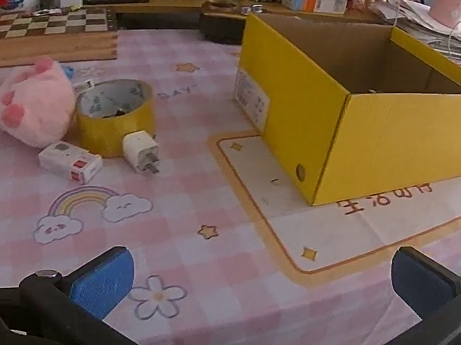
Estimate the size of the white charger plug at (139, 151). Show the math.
Real size ≈ 3.9 cm
Edge pixels: (138, 131), (142, 172)
Apparent size = √((142 - 138)² + (172 - 131)²) = 41 px
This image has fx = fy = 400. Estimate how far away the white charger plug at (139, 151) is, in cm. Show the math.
Distance = focal length × real size / apparent size = 400 × 3.9 / 41 = 38.0 cm
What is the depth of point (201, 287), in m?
0.276
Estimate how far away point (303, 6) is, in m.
0.832
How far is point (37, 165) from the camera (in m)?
0.345
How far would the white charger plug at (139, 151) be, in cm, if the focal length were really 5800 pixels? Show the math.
Distance = focal length × real size / apparent size = 5800 × 3.9 / 41 = 551.7 cm
